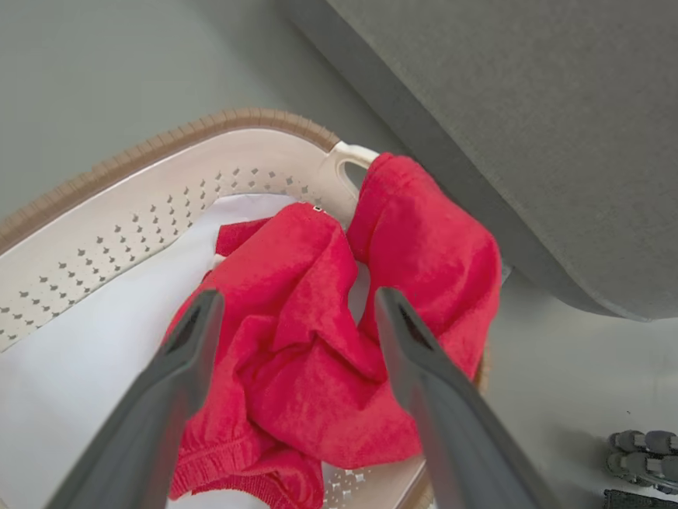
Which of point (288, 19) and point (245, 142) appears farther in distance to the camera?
point (288, 19)

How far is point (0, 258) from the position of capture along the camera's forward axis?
0.158 meters

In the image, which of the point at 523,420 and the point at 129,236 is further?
the point at 523,420

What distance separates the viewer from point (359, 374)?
21.1cm

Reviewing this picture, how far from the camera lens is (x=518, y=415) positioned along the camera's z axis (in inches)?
16.80

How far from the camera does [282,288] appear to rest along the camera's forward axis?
235 millimetres

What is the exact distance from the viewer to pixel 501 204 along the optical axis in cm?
36.2

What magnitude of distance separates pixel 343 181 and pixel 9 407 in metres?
0.252

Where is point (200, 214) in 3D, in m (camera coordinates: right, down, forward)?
(-0.108, -0.032, 0.287)

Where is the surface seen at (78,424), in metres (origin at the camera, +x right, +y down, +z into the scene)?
(-0.168, 0.111, 0.219)

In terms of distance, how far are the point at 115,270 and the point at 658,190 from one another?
37.2 centimetres

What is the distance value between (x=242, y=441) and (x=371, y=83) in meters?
0.335

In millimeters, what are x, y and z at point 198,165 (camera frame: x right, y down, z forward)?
(-89, -57, 232)

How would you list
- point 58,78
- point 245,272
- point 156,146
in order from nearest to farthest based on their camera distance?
point 156,146, point 245,272, point 58,78

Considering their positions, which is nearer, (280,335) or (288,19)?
(280,335)

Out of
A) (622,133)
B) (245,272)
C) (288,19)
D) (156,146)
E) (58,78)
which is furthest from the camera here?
(288,19)

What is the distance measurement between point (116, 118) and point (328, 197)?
0.789ft

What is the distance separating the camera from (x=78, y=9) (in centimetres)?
37.0

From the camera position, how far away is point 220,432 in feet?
0.673

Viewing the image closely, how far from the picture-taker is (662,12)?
216mm

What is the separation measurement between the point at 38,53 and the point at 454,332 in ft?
1.487

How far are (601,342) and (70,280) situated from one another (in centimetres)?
58.2

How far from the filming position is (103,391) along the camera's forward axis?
23.2 centimetres
